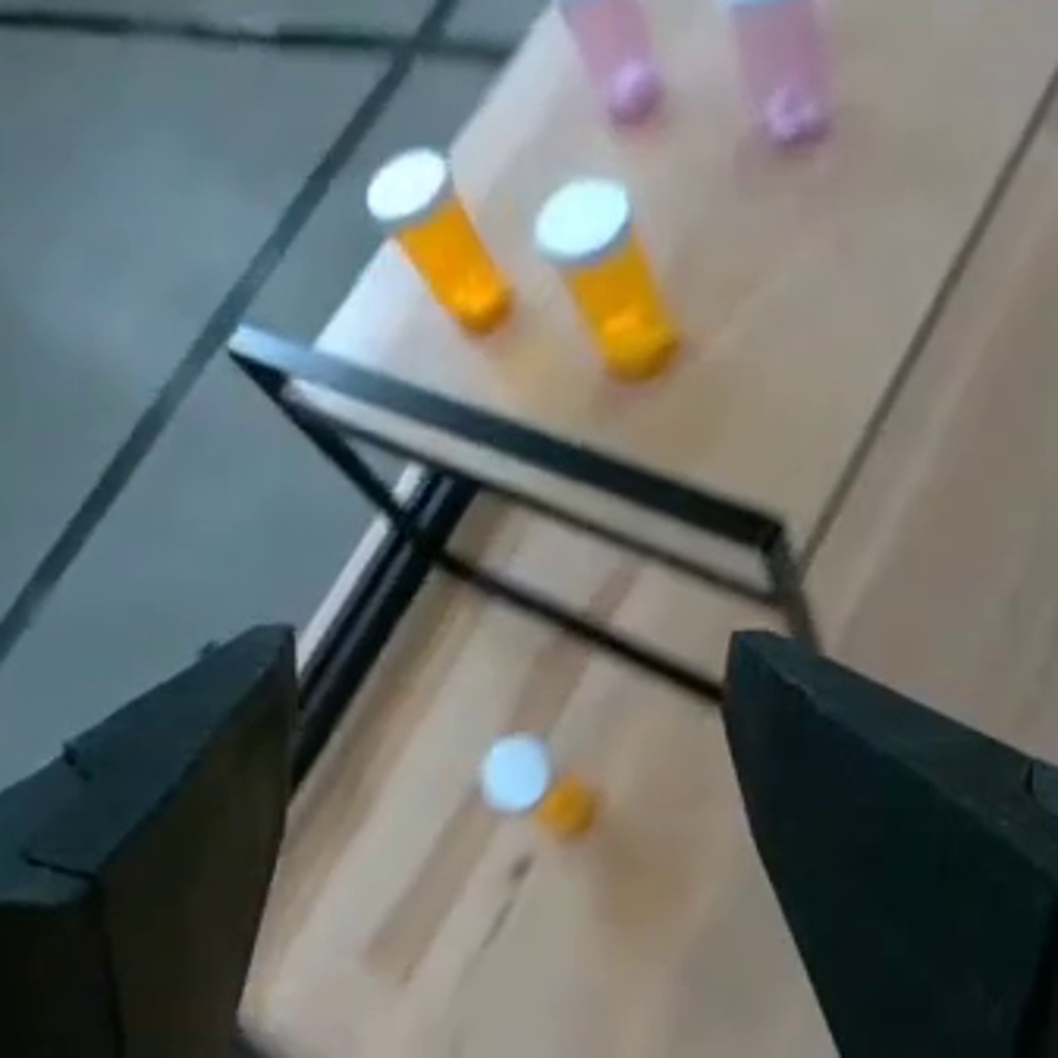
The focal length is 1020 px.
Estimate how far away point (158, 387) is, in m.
1.974
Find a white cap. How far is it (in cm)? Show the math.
Pixel: (588, 211)
Edges: (535, 222), (629, 222)
Span in the image = 629 - 535 = 94 px
True span ~ 2.6 cm
Depth = focal length * true span / span in the image = 1020 * 2.6 / 94 = 28.2 cm
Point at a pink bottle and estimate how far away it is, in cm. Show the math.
Pixel: (789, 95)
Edges: (739, 43), (820, 32)
Span in the image = sqrt((820 - 739)**2 + (43 - 32)**2) = 82 px
True span ~ 2.4 cm
Depth = focal length * true span / span in the image = 1020 * 2.4 / 82 = 29.9 cm
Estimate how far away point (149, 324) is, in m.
2.079
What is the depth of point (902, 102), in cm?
32.6
